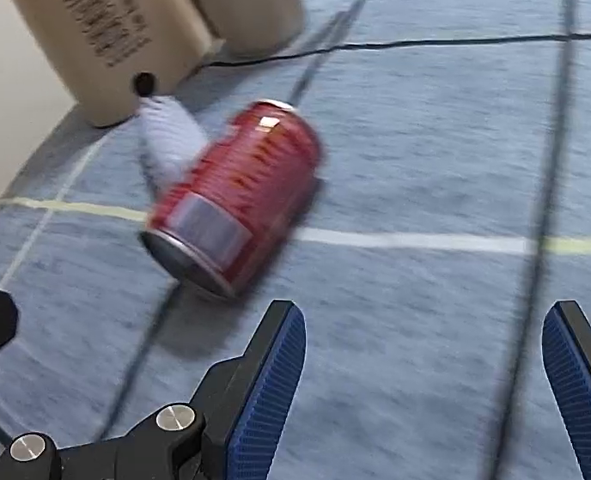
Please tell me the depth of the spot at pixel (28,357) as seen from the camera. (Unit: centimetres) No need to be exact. Depth: 27 centimetres.
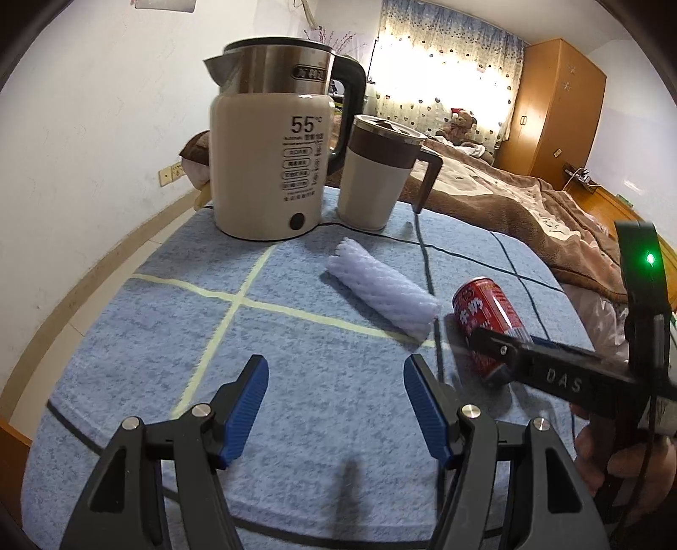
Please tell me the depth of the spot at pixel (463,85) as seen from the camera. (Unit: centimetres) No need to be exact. Depth: 172 centimetres.
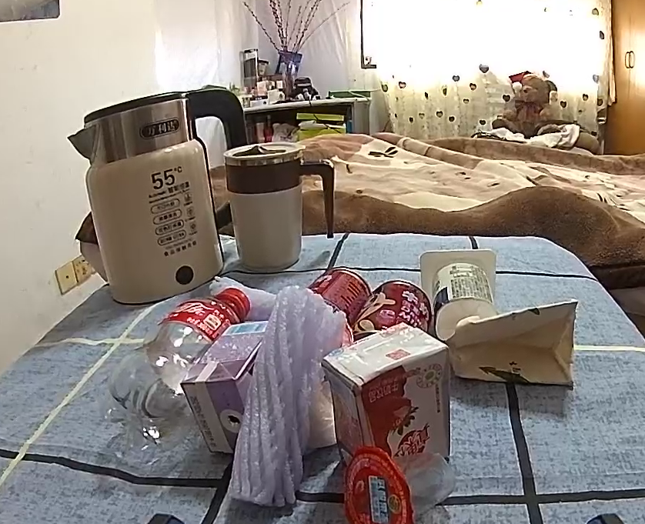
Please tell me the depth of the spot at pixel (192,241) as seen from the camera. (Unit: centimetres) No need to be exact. Depth: 51 centimetres.
